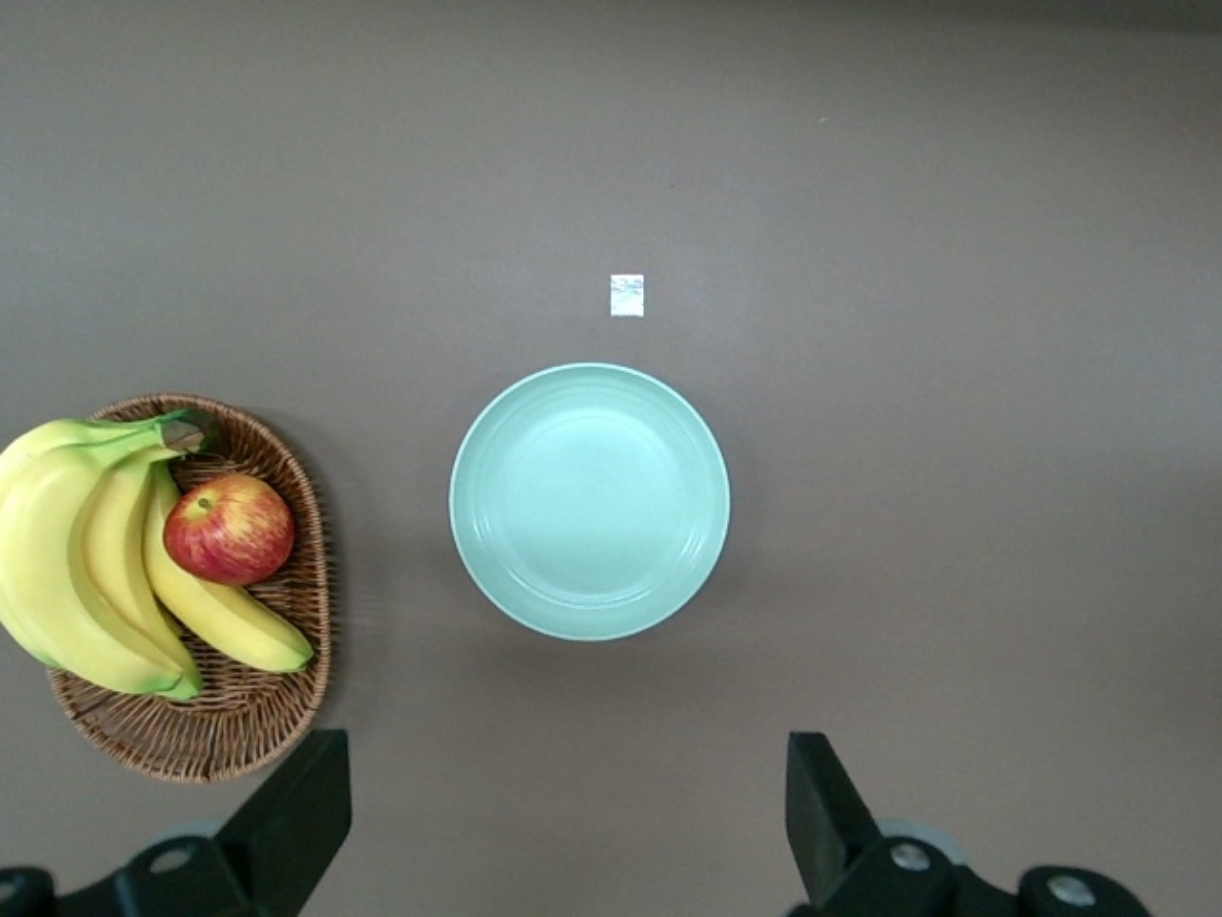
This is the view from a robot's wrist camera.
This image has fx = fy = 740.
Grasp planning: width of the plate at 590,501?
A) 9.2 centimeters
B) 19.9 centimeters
B
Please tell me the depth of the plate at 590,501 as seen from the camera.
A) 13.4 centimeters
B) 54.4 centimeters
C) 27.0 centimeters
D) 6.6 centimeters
B
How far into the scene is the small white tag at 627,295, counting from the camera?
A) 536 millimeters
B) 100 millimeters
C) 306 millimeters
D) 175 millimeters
A
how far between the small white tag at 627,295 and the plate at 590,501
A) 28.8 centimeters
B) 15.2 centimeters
B
